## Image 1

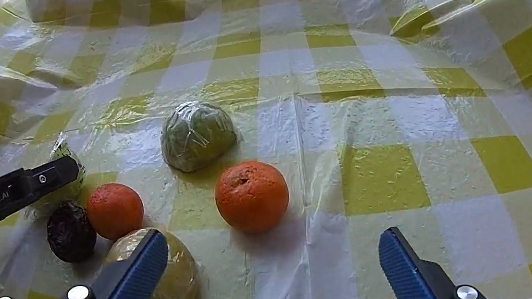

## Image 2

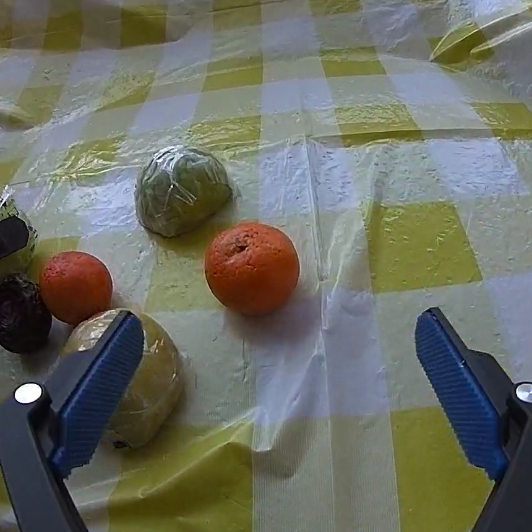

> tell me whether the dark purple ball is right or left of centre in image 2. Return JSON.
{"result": "left"}
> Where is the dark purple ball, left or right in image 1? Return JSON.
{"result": "left"}
